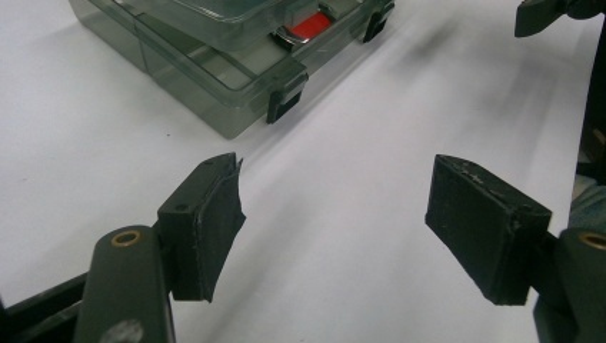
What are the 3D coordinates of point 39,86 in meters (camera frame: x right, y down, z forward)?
(-0.138, -0.045, 0.161)

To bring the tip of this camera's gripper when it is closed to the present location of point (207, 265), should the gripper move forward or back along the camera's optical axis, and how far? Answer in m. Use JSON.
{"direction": "back", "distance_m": 0.035}

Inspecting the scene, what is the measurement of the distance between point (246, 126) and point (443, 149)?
0.438ft

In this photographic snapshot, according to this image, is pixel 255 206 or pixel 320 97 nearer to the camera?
pixel 255 206

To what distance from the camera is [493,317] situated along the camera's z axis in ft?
0.529

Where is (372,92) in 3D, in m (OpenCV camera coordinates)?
(0.049, -0.057, 0.221)

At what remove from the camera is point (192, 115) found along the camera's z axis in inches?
6.91

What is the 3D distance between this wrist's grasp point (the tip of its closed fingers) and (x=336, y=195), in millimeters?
63

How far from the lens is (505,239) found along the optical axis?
70mm

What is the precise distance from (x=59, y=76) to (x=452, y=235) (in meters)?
0.204

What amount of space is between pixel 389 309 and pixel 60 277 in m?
0.144

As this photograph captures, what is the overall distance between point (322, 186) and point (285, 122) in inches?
1.83

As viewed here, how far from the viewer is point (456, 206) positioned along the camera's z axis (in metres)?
0.088

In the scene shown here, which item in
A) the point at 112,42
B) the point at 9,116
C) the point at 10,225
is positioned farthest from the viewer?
the point at 112,42

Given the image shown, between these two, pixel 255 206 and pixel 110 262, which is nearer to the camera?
pixel 110 262

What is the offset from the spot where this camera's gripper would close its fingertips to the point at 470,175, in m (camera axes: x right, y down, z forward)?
(0.036, -0.001, -0.026)

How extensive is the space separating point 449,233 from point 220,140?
125 mm

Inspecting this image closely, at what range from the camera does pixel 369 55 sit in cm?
24.1

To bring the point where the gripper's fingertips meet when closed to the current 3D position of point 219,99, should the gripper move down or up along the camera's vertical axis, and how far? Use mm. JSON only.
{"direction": "up", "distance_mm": 35}

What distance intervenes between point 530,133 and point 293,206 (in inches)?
8.13

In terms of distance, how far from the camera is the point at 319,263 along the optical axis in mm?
152

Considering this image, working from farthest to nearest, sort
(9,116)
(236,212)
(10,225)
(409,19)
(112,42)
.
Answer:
(409,19) > (112,42) > (9,116) > (10,225) > (236,212)

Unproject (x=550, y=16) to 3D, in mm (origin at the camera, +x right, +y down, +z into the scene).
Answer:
(139, -88, 173)

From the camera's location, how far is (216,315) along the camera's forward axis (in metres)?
0.131

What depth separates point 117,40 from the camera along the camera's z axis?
17.3 cm

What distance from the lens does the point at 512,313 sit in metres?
0.165

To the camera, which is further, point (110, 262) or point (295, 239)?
point (295, 239)
